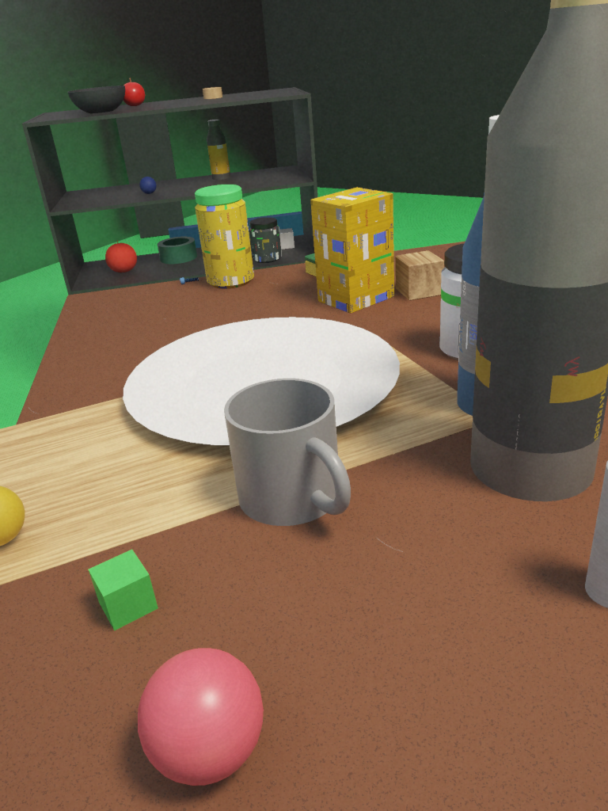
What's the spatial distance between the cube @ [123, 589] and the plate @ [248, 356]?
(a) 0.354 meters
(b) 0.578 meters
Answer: a
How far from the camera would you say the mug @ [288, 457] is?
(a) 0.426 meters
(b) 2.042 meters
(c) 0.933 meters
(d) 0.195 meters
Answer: a
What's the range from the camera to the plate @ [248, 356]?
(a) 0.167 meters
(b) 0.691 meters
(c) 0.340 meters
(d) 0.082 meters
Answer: b
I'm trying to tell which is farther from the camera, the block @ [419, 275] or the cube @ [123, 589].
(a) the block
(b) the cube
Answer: a
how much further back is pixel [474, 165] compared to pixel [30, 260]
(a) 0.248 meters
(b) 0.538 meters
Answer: b
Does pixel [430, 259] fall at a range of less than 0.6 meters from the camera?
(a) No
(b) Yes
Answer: a
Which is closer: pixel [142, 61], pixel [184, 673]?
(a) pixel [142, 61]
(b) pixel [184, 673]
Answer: b
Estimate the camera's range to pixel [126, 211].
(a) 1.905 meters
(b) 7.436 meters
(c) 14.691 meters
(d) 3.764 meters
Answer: d
